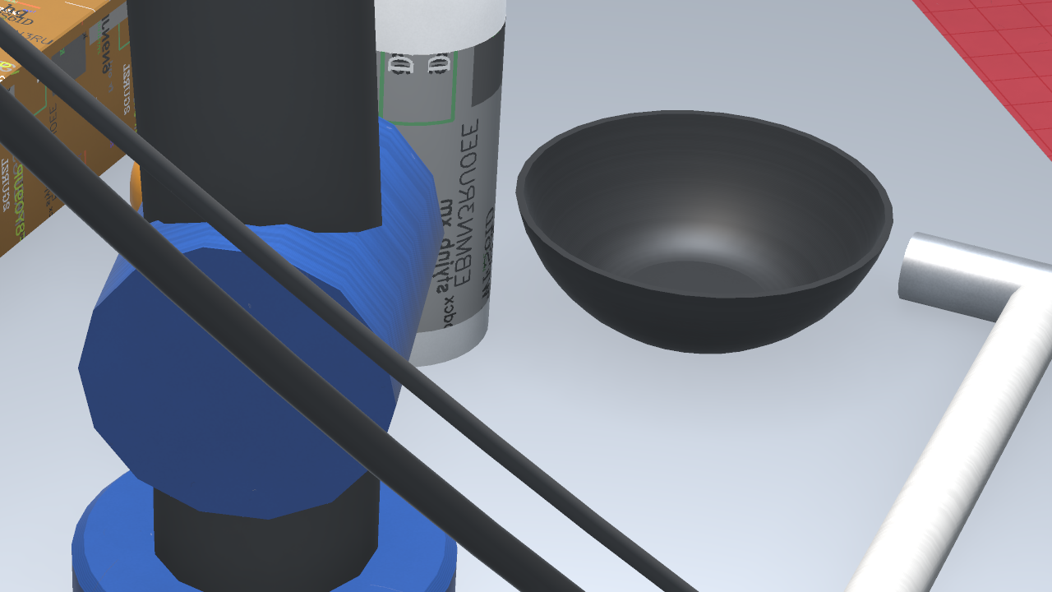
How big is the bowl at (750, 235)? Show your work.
True size ≈ 13.4 cm
Edge pixels: (522, 218), (884, 246)
Apparent size = √((884 - 522)² + (246 - 218)²) = 363 px
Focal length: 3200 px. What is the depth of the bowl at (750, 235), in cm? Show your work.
Distance = focal length × true size / apparent size = 3200 × 13.4 / 363 = 118.1 cm
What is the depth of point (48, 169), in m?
0.562
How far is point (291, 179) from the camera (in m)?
0.921
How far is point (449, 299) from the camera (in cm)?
117.2
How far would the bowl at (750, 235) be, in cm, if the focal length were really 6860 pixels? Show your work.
Distance = focal length × true size / apparent size = 6860 × 13.4 / 363 = 253.2 cm
